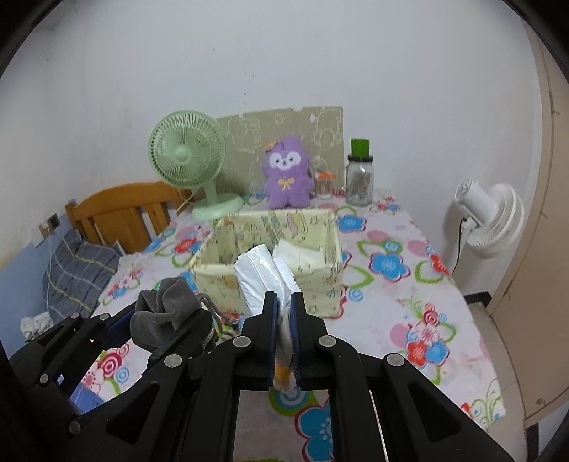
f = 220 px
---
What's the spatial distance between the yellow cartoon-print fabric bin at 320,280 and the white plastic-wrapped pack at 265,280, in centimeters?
13.2

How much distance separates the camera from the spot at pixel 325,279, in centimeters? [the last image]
24.9

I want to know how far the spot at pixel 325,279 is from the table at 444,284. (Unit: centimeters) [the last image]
24.4

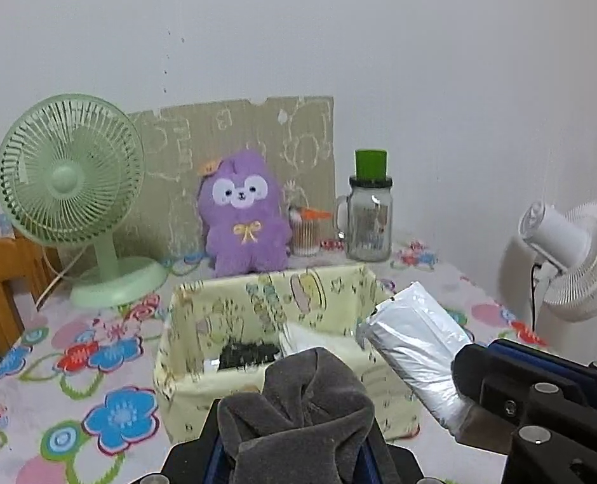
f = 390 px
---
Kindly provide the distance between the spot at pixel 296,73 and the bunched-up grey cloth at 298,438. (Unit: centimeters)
68.9

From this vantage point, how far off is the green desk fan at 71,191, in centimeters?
43.9

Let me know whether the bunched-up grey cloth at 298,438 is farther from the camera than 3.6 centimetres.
yes

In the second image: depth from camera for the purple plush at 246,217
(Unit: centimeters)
61.3

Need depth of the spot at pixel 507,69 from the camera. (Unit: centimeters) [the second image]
73.7

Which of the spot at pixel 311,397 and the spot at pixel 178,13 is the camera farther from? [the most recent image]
spot at pixel 178,13

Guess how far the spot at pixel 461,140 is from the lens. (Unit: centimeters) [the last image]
77.3

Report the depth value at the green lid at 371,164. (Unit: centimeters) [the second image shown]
61.4

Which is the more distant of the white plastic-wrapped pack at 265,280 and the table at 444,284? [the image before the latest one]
table

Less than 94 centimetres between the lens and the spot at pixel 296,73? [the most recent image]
yes

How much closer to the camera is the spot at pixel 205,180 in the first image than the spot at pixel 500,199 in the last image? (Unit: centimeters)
29.7

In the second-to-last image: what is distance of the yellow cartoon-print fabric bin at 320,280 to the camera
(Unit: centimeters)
25.0

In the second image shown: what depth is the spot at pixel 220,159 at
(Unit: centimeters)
66.7

